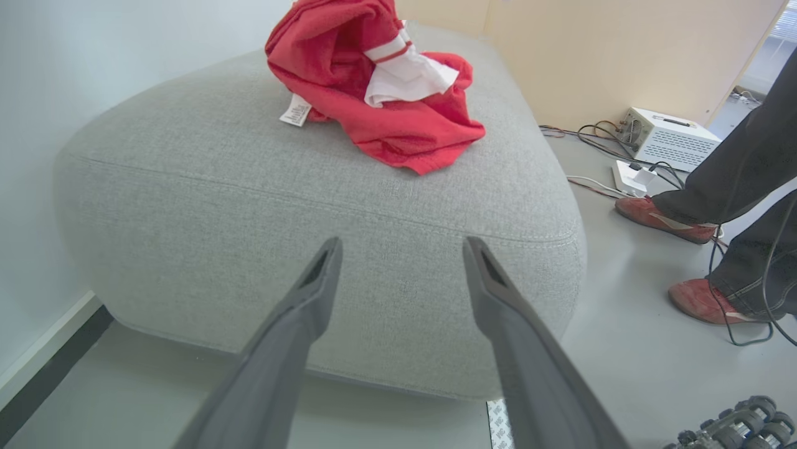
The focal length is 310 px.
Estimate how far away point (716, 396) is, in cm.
48.9
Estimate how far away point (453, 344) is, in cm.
28.0
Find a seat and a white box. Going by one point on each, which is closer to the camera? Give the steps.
Seat: pixel (248, 186), depth ≈ 25.3 cm
White box: pixel (670, 138), depth ≈ 110.6 cm
Compare the depths: 25.3 < 110.6
Closer to the camera: seat
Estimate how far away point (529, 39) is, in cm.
112.8
